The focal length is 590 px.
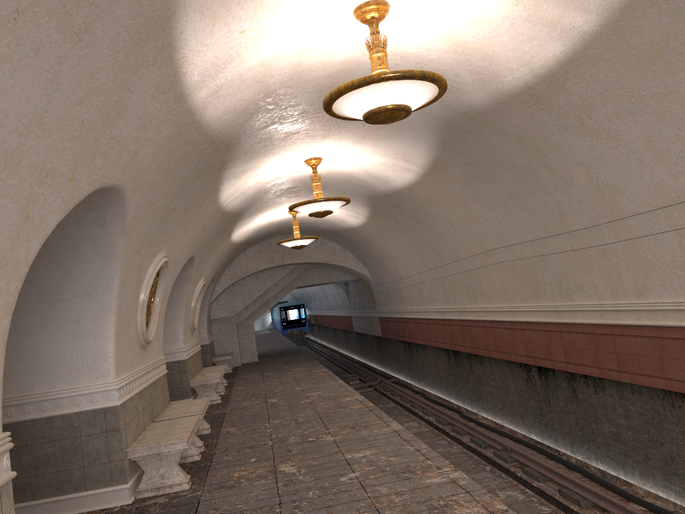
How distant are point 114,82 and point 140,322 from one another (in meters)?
4.18

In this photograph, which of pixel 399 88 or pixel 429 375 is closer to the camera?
pixel 399 88

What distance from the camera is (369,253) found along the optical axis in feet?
56.7

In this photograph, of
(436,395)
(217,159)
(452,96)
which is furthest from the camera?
(436,395)

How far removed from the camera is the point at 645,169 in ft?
18.4

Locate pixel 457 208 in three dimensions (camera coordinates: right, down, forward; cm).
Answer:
(191, -80, 982)

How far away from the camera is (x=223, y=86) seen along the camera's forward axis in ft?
16.8

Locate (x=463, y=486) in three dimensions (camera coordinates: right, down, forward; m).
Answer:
(1.02, 1.94, 5.01)

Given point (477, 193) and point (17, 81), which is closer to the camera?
point (17, 81)

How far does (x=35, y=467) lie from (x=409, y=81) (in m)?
5.07

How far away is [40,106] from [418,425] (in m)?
10.9

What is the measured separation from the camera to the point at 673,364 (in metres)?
6.06

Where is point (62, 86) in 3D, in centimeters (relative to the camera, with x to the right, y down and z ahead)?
(-145, -89, 307)

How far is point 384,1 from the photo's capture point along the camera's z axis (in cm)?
474

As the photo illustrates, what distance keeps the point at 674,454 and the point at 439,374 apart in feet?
26.8

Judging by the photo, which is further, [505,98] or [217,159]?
[217,159]

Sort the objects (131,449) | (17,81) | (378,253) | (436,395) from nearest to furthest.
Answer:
(17,81) < (131,449) < (436,395) < (378,253)

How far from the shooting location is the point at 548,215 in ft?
24.9

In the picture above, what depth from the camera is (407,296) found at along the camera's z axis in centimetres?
1598

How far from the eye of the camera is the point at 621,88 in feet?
16.7

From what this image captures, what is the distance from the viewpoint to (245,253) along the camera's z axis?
18.8 meters

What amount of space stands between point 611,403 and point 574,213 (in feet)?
8.08

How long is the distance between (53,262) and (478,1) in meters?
4.47
